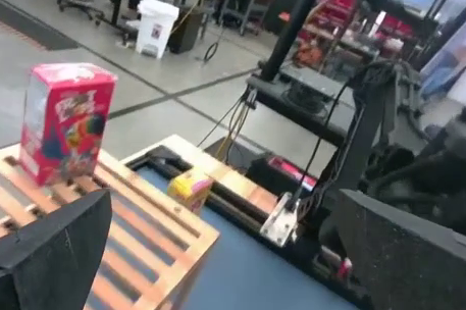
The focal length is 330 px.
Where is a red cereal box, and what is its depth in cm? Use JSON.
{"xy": [67, 98], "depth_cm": 30.8}
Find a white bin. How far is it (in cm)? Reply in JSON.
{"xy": [158, 11], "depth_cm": 377.7}
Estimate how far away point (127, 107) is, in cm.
276.2
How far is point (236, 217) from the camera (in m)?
0.663
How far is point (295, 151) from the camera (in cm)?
302.1
